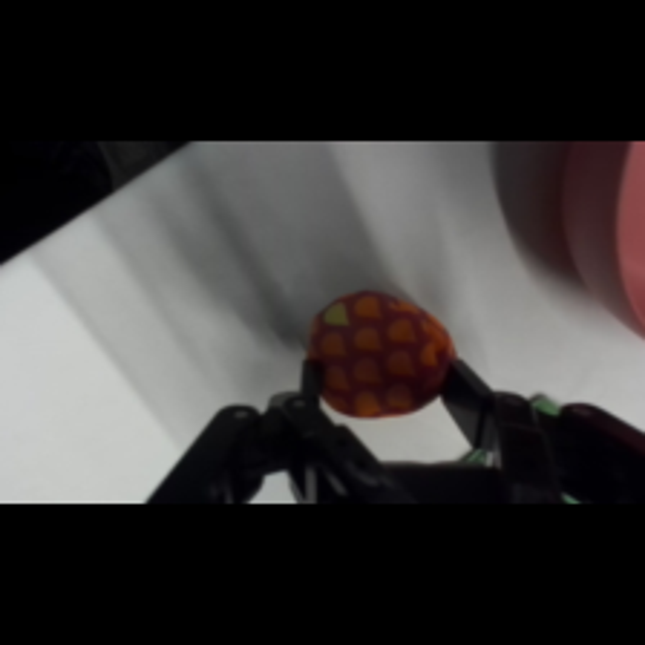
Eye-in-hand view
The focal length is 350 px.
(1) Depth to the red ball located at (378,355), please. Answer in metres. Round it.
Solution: 0.14 m
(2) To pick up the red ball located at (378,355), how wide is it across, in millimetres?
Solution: 61 mm
